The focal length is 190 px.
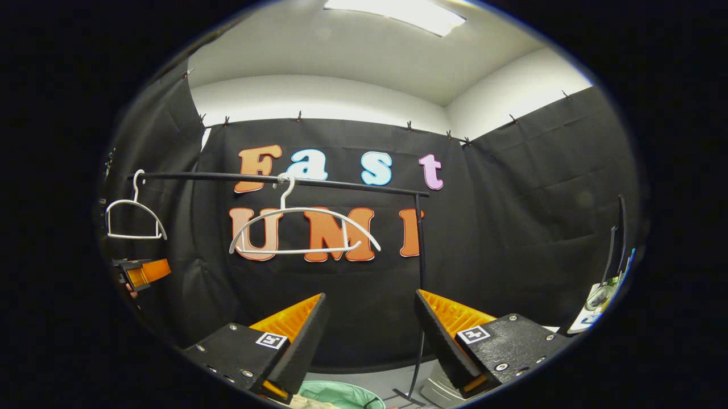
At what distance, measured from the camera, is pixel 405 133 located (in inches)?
47.03

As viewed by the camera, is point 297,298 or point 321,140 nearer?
point 297,298

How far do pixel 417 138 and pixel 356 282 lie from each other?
45.76 inches

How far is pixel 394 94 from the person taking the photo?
1.91m

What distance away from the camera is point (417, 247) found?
3.424ft

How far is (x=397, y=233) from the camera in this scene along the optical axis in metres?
1.03

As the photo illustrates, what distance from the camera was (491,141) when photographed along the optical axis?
41.70 inches

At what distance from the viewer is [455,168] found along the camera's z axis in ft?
4.02

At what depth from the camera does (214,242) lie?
0.75 meters

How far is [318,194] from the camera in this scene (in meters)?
0.98

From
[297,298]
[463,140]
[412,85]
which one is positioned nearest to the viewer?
[297,298]

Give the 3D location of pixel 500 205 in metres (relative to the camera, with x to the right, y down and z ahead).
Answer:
(0.935, -0.027, 1.014)

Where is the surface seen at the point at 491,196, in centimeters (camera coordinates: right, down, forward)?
(90.6, -9.8, 108.1)

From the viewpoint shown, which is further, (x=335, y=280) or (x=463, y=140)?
(x=463, y=140)

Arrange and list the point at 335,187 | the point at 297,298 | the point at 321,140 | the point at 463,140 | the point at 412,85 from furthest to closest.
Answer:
the point at 412,85
the point at 463,140
the point at 321,140
the point at 297,298
the point at 335,187

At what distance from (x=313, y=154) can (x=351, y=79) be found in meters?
1.68

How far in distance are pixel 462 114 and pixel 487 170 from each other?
1262 millimetres

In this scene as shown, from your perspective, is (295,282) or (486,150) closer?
(295,282)

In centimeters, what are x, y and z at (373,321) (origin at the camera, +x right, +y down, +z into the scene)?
(4.9, 74.5, 87.4)

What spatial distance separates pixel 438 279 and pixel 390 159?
2.989ft

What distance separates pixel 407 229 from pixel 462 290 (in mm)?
656

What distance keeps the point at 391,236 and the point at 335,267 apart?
36.7 centimetres

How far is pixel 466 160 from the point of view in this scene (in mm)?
1302
